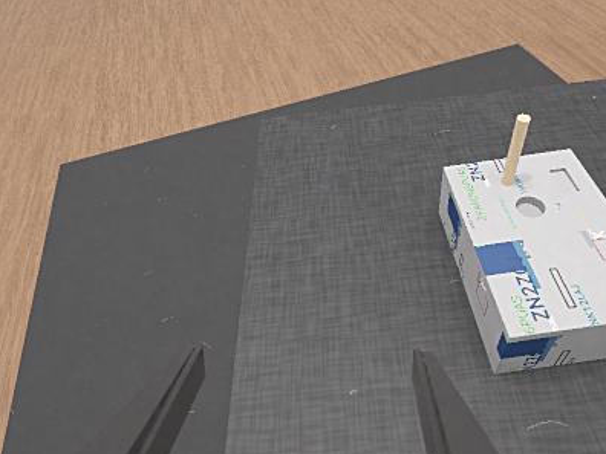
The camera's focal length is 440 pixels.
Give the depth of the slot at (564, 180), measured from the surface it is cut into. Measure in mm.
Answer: Around 3 mm
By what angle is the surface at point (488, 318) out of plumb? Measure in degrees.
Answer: Around 0°
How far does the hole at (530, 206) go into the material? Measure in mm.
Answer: Around 9 mm
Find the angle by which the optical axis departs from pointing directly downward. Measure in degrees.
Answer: Around 40°
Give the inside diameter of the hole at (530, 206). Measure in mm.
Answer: Around 22 mm
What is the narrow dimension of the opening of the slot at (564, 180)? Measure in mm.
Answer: Around 14 mm
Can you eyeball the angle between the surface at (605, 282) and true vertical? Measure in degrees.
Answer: Around 90°
